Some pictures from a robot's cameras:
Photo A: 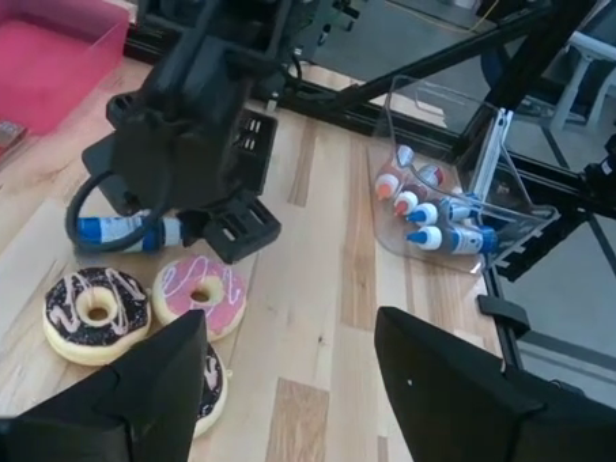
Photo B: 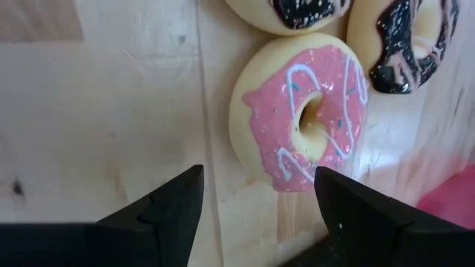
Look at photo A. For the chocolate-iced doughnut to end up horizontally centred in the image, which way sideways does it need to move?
right
